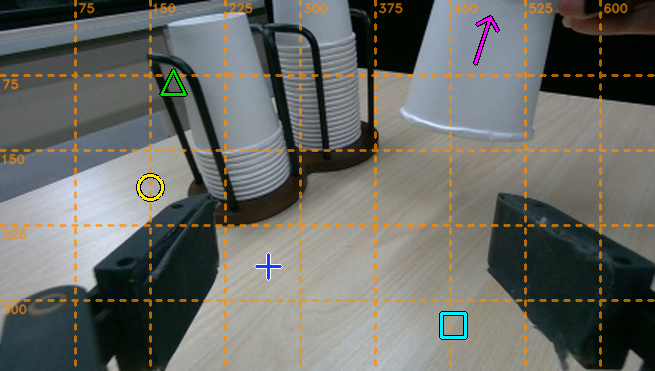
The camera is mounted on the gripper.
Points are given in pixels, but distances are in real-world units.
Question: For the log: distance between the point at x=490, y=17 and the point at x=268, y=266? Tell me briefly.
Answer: Estimated: 18.9 centimeters.

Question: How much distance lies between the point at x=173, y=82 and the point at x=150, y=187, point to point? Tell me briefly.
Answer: Around 126.4 centimeters.

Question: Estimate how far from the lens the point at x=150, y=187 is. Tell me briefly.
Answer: The camera is 33.0 centimeters from the point at x=150, y=187.

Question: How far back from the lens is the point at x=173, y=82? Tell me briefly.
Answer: 141.7 centimeters.

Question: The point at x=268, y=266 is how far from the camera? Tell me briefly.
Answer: 22.4 centimeters, roughly.

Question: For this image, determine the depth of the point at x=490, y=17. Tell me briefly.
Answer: Close to 15.4 centimeters.

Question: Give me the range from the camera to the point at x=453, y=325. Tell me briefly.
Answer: The depth is 17.5 centimeters.

